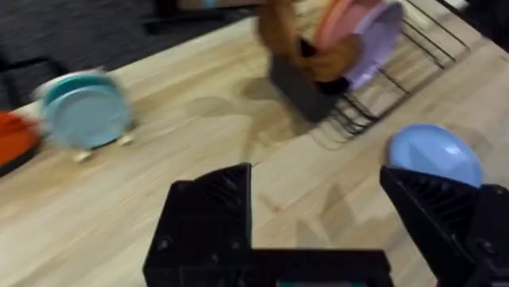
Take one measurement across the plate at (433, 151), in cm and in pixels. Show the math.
True size ≈ 17.8 cm
Opposite edges: (390, 139), (481, 162)
Size in pixels = sqrt((481 - 390)^2 + (162 - 139)^2) = 94 px
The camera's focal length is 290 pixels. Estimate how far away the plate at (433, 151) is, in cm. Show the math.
Depth = focal length * true size / size in pixels = 290 * 17.8 / 94 = 54.9 cm
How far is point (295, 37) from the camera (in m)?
0.425
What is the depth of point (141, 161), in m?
0.488
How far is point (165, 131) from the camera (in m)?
0.519
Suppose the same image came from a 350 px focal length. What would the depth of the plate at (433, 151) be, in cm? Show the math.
Depth = focal length * true size / size in pixels = 350 * 17.8 / 94 = 66.3 cm
